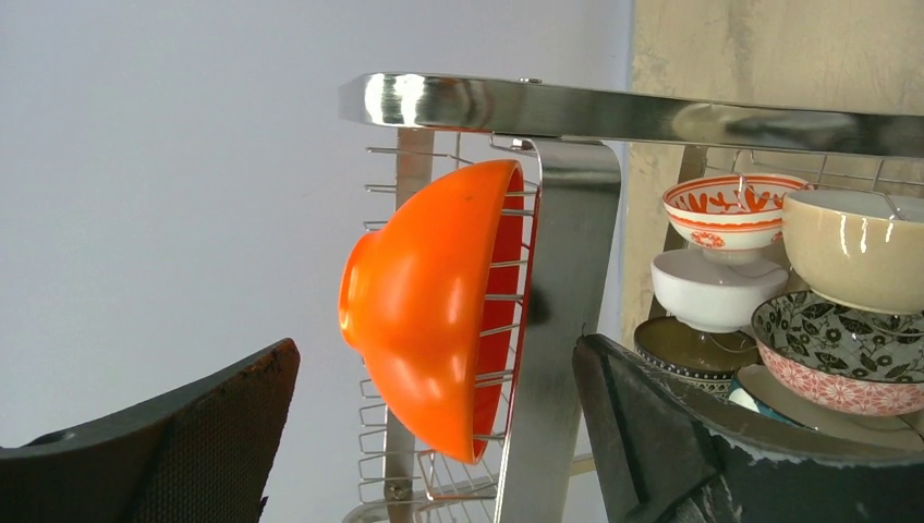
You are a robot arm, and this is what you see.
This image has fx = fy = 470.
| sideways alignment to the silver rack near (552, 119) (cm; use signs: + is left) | -4.1 |
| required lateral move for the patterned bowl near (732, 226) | right |
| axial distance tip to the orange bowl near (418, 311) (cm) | 0.7 |
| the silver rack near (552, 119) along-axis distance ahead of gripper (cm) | 8.6 |
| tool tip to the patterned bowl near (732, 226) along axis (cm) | 18.6 |
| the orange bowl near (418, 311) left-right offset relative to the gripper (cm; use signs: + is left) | 0.8 |
